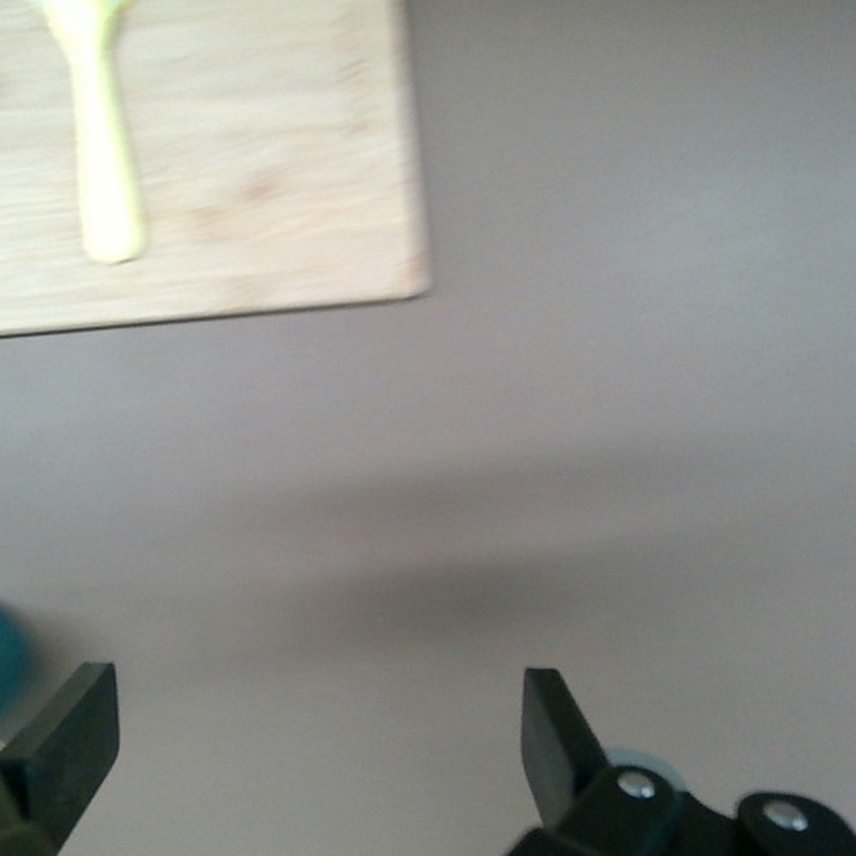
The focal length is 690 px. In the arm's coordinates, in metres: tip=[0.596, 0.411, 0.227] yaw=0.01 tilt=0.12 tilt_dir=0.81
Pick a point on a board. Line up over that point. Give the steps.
Board: at (246, 181)
Spot straight below the gripper: (318, 522)
Gap right in the image ≈ -0.035 m
Gap up in the image ≈ 0.189 m
Image right, in the arm's axes = (cos(yaw), sin(yaw)) = (cos(0.01), sin(0.01)) = (1.000, 0.010)
Image up, in the arm's axes = (-sin(yaw), cos(yaw)) = (-0.010, 1.000)
Move = gap right × image right + gap up × image up = -0.035 × (1.000, 0.010) + 0.189 × (-0.010, 1.000) = (-0.037, 0.189) m
New position = tip + move = (0.596, 0.411) + (-0.037, 0.189) = (0.559, 0.600) m
Length of the move = √((-0.037)² + 0.189²) = 0.193 m
Lined up already (within 0.02 m)? 0.193 ≥ 0.02, so no
